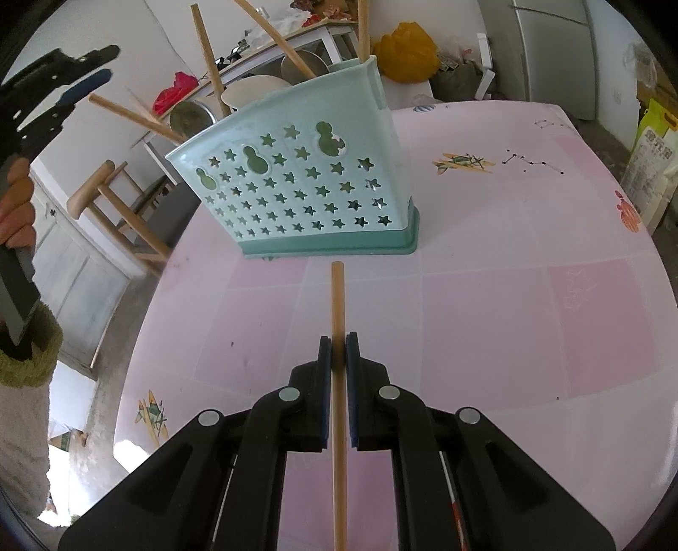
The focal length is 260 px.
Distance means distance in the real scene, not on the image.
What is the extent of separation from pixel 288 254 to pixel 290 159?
4.18 inches

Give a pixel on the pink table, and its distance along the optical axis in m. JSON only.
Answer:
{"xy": [509, 297], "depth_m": 0.150}

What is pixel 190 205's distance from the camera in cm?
64.6

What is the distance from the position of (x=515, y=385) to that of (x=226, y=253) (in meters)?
0.31

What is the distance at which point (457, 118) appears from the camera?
31.1cm

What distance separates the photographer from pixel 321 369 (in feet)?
0.30

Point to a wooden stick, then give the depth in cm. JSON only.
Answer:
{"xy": [338, 304], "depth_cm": 12.5}

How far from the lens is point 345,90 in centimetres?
10.7

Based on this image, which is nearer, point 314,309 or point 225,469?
point 225,469

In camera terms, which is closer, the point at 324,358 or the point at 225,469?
the point at 225,469

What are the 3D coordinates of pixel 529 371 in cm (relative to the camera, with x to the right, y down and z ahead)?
(11.7, 5.5, 11.8)

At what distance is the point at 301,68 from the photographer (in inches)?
5.24

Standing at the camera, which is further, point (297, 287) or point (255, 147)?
point (297, 287)

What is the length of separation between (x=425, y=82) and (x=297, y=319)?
1.67 metres

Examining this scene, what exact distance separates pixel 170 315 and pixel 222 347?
0.12 metres

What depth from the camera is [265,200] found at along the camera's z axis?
0.20 meters

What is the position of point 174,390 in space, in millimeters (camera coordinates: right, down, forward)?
(-158, 109, 204)

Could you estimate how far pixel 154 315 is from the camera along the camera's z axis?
289 millimetres

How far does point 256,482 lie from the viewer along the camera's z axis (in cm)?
4.3
